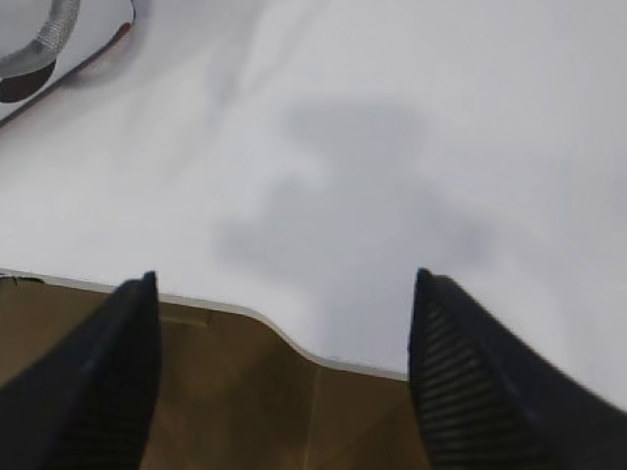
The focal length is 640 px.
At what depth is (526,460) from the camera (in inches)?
2.93

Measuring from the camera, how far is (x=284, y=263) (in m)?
0.441

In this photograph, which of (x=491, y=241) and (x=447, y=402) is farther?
(x=491, y=241)

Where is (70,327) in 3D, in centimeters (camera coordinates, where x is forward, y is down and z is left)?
(126.4, 18.1, 47.7)

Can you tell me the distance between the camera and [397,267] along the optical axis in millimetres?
439

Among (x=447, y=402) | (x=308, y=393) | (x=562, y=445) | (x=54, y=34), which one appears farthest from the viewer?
(x=308, y=393)

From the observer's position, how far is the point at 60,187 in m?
0.468

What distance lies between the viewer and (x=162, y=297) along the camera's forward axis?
1.437 ft

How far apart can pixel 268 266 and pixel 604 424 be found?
36.9cm

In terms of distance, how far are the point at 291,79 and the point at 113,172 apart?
0.159 m

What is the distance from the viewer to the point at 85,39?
494 mm

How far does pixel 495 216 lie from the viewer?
0.456m

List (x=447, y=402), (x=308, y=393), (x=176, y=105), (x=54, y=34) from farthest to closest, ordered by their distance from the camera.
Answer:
(x=308, y=393) > (x=176, y=105) > (x=54, y=34) > (x=447, y=402)

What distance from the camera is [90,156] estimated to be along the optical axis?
1.576 ft

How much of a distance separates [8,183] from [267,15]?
252mm

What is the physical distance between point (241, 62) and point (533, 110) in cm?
23.4

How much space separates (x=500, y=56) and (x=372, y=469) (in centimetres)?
83.0

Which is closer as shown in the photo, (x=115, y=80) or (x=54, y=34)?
(x=54, y=34)

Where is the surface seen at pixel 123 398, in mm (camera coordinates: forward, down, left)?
(99, 25, 29)

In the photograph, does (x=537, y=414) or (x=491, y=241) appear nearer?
(x=537, y=414)

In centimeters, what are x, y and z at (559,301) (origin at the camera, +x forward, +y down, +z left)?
(42.8, 4.2, -15.8)

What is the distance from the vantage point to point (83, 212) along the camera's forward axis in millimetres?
459

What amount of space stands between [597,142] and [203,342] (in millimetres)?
912
